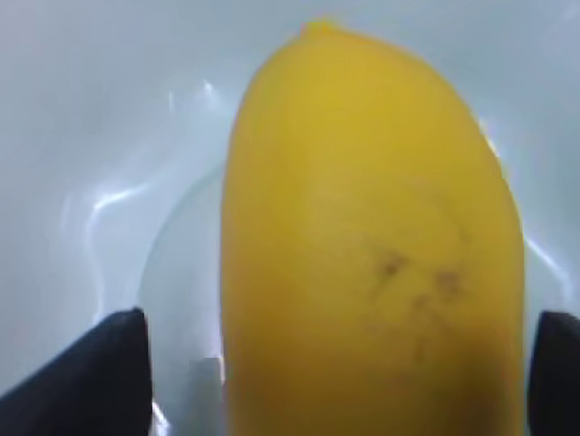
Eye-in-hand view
From where the picture was taken, the surface at (x=108, y=384) is about 10 cm away.
The surface at (x=563, y=391) lies at roughly 10 cm from the camera.
The distance of the surface at (x=572, y=278) from the surface at (x=552, y=364) is about 8 cm.
Taking depth into account, the surface at (x=534, y=433) and the surface at (x=120, y=345) are 7 cm apart.
Of the surface at (x=552, y=364) and the surface at (x=572, y=278), the lower depth value goes to the surface at (x=552, y=364).
The scene depth at the surface at (x=120, y=345) is 11 cm.
Along the camera's viewing axis, the surface at (x=533, y=424) is 12 cm out.
The segment joining the surface at (x=108, y=384) and the surface at (x=563, y=391) has a length of 7 cm.
